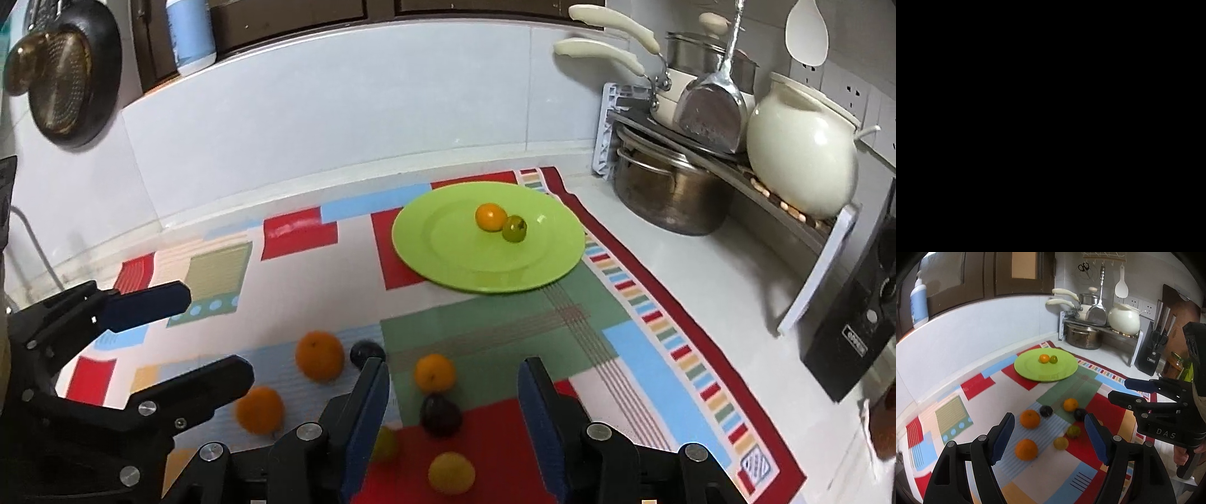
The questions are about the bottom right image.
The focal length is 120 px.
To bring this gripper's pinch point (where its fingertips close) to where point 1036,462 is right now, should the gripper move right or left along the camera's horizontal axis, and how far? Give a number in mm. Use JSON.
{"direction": "left", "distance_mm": 24}

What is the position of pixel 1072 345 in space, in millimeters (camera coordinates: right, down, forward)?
(114, -193, 579)

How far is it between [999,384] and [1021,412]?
130 mm

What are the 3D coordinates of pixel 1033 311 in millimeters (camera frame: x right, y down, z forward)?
(-68, -302, 429)

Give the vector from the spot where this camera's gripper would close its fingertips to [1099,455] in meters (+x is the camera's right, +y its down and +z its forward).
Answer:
(0.036, 0.017, -0.061)

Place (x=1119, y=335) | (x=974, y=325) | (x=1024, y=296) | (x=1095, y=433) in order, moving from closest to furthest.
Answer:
(x=1095, y=433)
(x=974, y=325)
(x=1024, y=296)
(x=1119, y=335)

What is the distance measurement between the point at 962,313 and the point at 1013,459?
0.394 m

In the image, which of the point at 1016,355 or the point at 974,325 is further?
the point at 1016,355

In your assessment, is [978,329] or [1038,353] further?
[1038,353]

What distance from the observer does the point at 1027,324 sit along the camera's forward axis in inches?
17.46

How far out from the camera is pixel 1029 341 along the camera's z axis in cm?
48.6

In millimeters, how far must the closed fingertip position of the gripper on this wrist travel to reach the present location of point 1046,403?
160

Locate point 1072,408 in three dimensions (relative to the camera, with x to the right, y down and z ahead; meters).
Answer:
(0.049, 0.053, 0.249)

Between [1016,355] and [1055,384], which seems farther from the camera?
[1016,355]

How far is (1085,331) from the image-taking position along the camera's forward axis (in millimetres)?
484

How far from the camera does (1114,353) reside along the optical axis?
53.5 cm

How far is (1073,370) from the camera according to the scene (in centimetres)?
36.8

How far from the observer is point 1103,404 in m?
0.286

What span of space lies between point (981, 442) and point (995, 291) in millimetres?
488

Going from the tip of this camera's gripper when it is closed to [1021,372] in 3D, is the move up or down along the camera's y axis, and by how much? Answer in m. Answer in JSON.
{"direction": "up", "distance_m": 0.070}

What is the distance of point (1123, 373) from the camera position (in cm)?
40.2

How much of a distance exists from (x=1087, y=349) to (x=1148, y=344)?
0.301 metres

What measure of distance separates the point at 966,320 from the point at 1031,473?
1.360ft

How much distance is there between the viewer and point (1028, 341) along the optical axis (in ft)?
1.595

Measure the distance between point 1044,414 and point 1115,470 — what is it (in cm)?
20.8

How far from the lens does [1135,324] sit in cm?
33.8

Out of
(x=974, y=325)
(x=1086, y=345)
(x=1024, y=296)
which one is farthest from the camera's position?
(x=1086, y=345)
